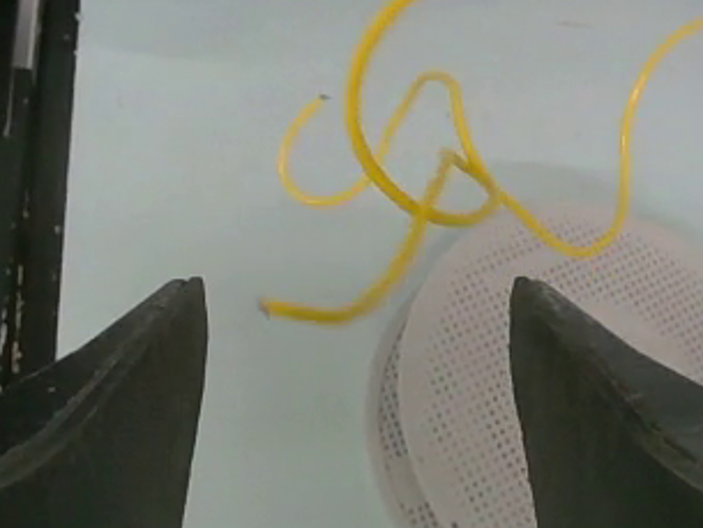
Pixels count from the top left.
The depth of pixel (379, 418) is 18.1 in.
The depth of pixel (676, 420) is 3.4 in.
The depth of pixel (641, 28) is 23.4 in.
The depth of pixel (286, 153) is 19.7 in.
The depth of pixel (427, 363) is 15.9 in.
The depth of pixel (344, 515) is 17.3 in.
